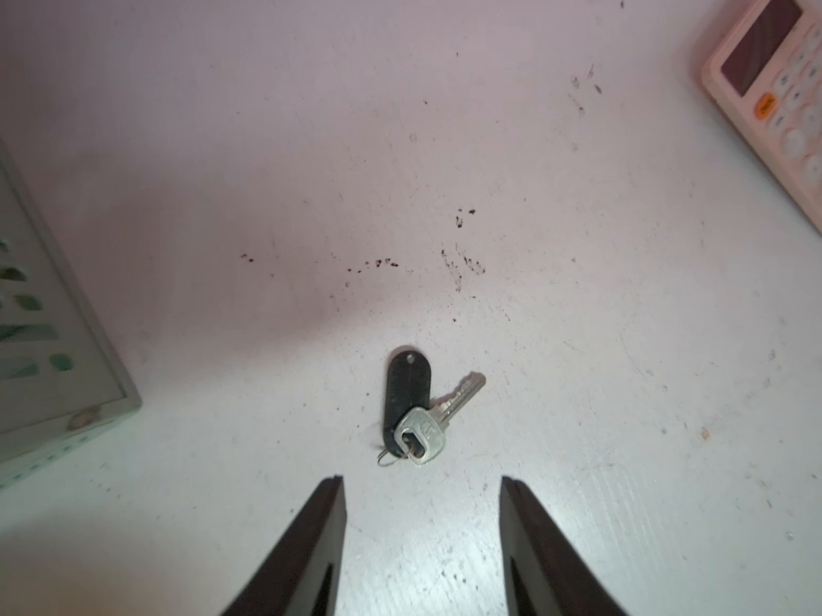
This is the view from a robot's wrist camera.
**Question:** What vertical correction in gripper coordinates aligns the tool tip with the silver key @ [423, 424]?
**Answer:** 4 centimeters down

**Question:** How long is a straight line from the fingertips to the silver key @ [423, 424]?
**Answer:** 8 centimeters

